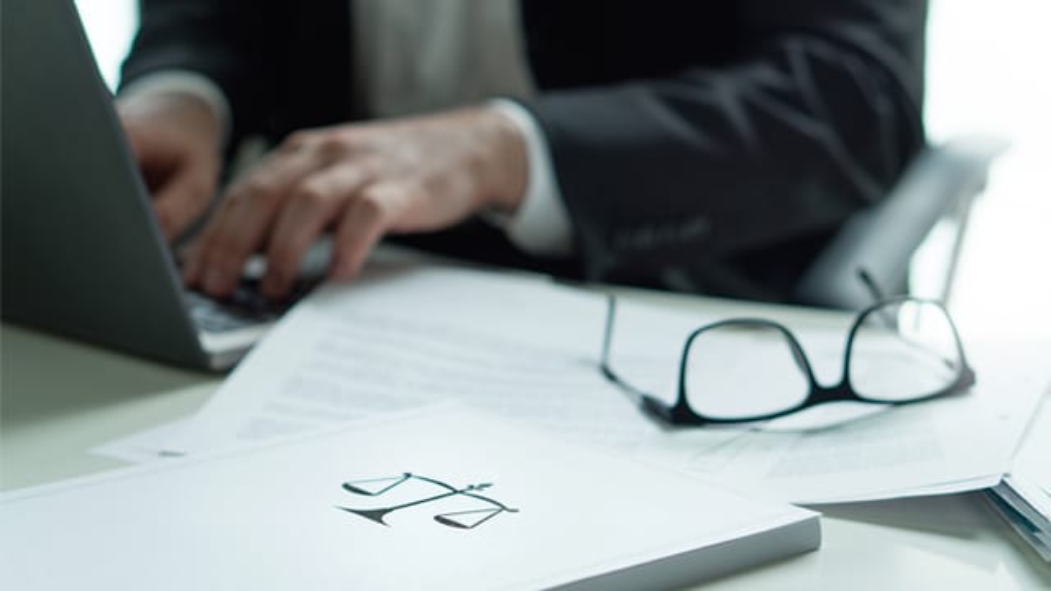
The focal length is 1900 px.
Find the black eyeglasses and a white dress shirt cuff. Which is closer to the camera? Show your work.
Black eyeglasses: at (787, 375), depth ≈ 76.2 cm
White dress shirt cuff: at (539, 196), depth ≈ 99.9 cm
Comparison: 76.2 < 99.9
Closer: black eyeglasses
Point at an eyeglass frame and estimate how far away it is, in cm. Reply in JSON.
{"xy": [800, 357], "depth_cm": 71.8}
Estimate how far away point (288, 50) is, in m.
1.292
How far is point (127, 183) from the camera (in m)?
0.757
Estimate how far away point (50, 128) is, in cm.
76.0
